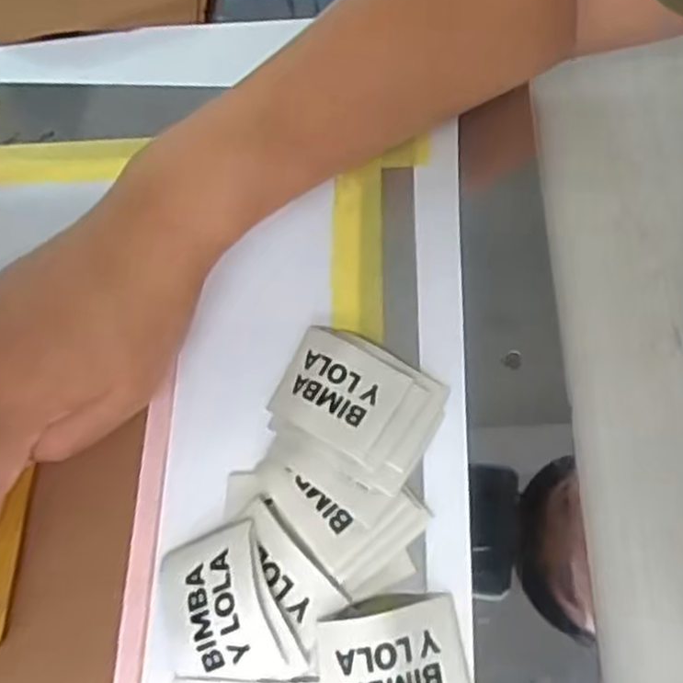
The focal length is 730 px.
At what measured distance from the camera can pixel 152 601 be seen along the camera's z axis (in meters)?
0.324

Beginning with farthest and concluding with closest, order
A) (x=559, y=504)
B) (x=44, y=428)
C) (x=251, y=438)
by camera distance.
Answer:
(x=559, y=504), (x=251, y=438), (x=44, y=428)

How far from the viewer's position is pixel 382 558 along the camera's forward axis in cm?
30.4

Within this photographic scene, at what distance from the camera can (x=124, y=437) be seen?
13.30 inches

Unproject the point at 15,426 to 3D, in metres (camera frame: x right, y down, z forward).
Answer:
(-0.117, 0.027, 0.298)

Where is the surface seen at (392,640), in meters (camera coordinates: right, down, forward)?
(0.022, 0.108, 0.291)

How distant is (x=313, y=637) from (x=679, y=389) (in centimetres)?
18.7

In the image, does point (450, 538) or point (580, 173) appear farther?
point (580, 173)

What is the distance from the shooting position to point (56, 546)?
0.332 m

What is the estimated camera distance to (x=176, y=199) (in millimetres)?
300

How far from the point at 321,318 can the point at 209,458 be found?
77mm

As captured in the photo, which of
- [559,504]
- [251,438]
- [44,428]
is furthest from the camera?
[559,504]

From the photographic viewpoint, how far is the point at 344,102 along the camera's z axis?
0.968ft

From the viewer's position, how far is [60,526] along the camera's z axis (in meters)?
0.333

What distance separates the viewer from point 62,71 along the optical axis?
0.413m

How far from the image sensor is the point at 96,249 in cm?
30.0

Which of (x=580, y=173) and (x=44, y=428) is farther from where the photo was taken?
(x=580, y=173)

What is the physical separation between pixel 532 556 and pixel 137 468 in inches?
15.61

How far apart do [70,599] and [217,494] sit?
0.218 ft

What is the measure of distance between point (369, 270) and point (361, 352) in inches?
1.82

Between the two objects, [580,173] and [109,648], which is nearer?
[109,648]

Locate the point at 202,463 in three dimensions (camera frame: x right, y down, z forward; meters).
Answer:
(-0.056, 0.048, 0.333)

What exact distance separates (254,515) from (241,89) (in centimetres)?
17.6
